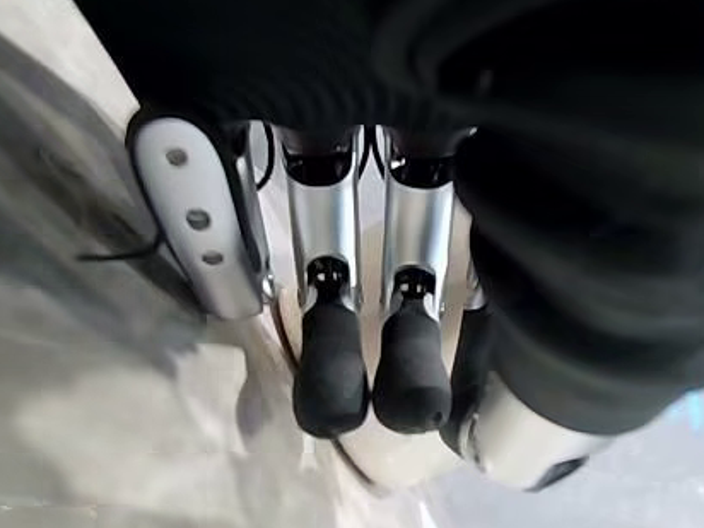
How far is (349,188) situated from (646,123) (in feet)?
0.319

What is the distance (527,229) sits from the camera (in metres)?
0.066

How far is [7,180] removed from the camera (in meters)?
0.093

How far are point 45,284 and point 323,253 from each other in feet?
0.237

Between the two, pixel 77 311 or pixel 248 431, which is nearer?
pixel 77 311

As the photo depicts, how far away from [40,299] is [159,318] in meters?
0.032

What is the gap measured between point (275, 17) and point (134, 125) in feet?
0.095

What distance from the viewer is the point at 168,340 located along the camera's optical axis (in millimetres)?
111

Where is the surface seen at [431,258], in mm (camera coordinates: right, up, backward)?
(21, 1, -145)

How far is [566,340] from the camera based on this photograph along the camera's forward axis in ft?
0.231

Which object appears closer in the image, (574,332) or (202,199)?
(574,332)

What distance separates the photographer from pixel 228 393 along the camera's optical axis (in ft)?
0.403

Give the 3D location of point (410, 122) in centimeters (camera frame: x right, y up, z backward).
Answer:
(0.8, 1.9, -7.6)

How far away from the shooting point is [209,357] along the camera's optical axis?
4.88 inches

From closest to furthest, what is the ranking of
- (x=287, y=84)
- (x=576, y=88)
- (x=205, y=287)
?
(x=576, y=88) → (x=287, y=84) → (x=205, y=287)

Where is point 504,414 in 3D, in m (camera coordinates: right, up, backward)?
(0.028, -0.028, -0.095)

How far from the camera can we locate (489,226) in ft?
0.236

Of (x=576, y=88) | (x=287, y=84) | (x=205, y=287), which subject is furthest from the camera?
(x=205, y=287)

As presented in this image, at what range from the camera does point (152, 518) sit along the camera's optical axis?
0.249 feet

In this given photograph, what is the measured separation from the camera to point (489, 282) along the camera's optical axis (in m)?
0.079

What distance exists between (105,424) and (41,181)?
0.049m

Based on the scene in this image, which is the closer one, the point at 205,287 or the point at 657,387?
the point at 657,387

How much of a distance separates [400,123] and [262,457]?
8.4 cm
